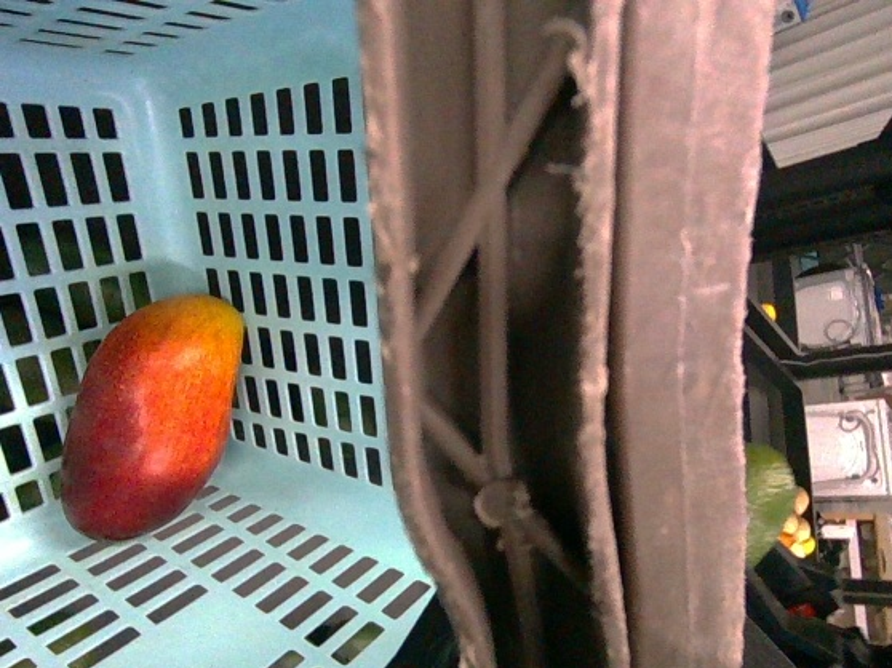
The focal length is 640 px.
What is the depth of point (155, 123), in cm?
30.0
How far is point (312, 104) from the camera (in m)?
0.270
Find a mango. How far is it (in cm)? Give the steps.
Position in the image: (151, 414)
Opposite edges: (118, 540), (185, 294)
Span in pixels = sqrt((185 - 118)^2 + (540 - 294)^2) = 255 px
True span: about 11.7 cm
Distance from the camera = focal length * true span / span in pixels = 640 * 11.7 / 255 = 29.4 cm
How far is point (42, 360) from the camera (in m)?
0.288
